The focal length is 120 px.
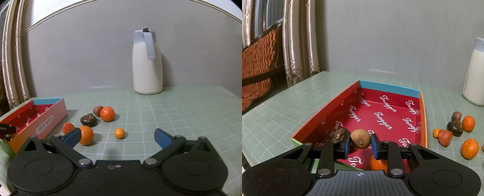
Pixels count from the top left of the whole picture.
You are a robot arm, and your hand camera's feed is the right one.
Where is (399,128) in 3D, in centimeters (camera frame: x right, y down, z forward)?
(7.5, 6.2, 24.0)

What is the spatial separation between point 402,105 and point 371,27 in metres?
0.415

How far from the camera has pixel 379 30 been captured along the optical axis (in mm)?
508

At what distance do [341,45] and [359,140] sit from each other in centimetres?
59.8

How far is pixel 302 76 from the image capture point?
0.639m

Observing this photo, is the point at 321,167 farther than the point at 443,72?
No

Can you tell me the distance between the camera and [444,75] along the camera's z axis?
1.524ft

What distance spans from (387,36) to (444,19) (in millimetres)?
291

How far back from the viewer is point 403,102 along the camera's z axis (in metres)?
0.304

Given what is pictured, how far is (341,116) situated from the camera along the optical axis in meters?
0.261

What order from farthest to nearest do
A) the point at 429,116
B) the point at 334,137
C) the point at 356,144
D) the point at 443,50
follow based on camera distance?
the point at 443,50, the point at 429,116, the point at 334,137, the point at 356,144

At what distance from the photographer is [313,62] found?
637 mm

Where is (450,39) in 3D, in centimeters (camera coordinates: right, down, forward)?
(37.8, -26.2, 39.0)

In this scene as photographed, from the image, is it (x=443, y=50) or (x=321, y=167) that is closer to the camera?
(x=321, y=167)

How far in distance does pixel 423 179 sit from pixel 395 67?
54.8cm

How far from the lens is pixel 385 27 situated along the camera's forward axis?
1.612 ft

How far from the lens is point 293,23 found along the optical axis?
495 millimetres
